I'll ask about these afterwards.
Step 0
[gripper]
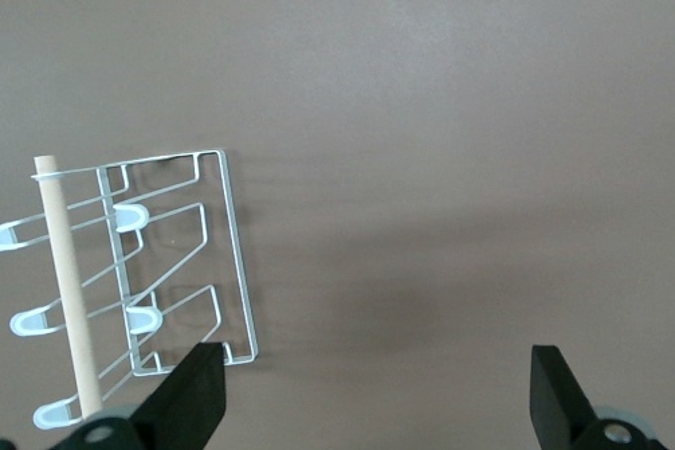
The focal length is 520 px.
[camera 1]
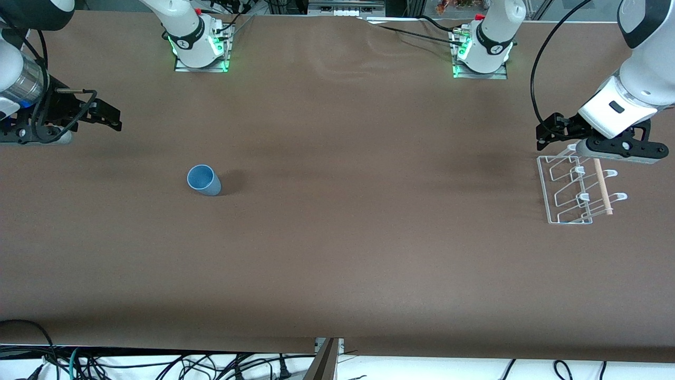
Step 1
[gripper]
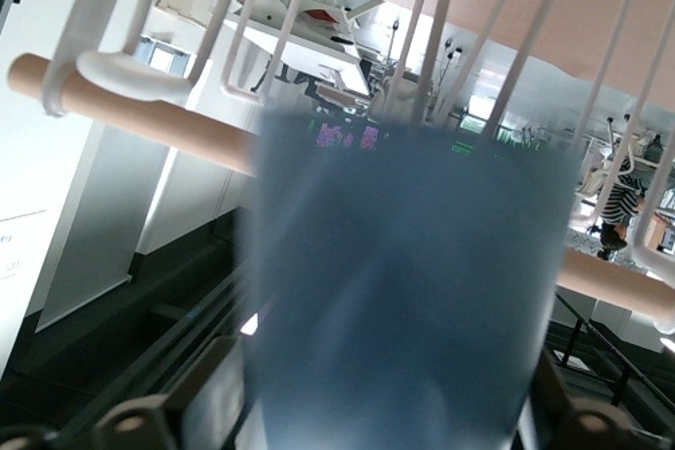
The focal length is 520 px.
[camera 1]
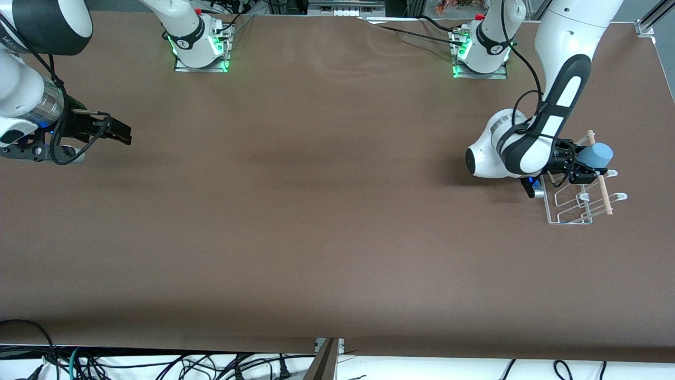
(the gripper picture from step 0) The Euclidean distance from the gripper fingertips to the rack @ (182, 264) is 44.7 centimetres.
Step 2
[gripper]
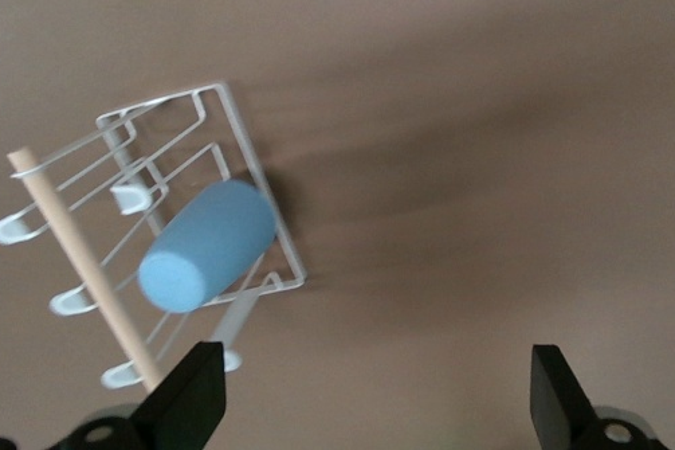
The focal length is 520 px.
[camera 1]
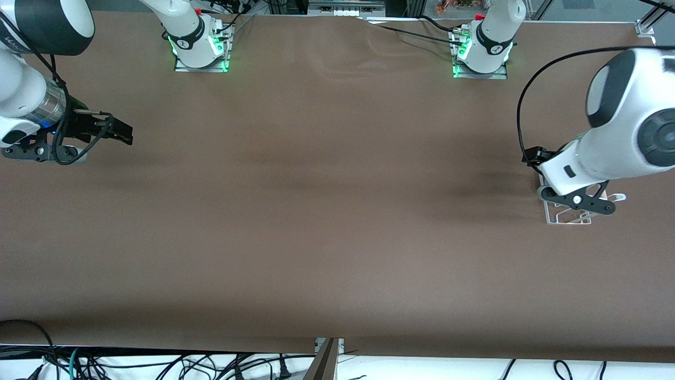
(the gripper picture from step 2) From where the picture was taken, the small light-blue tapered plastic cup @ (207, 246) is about 40.2 centimetres away.
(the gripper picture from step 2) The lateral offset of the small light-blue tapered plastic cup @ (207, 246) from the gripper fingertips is 15.0 centimetres left.
